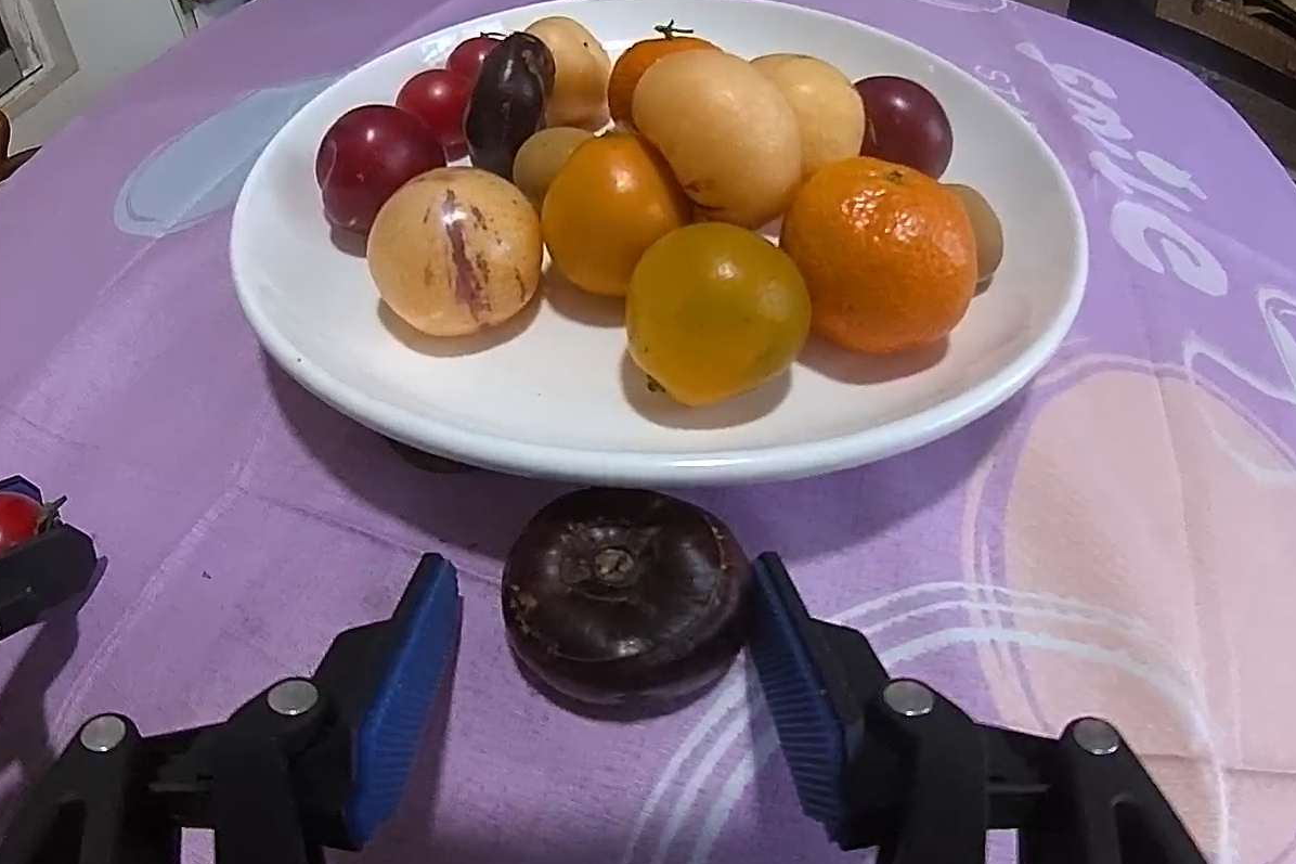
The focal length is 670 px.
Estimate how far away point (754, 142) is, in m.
0.14
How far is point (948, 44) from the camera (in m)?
0.32
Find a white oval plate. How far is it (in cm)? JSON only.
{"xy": [522, 418], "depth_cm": 14.9}
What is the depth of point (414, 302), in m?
0.15
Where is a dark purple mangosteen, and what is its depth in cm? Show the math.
Location: (625, 597)
Edge pixels: (500, 587), (749, 607)
Apparent span = √((749 − 500)² + (607 − 587)²) = 250 px
Actual span ≈ 4.3 cm
Distance = focal length × actual span ÷ apparent span = 670 × 4.3 ÷ 250 = 11.5 cm
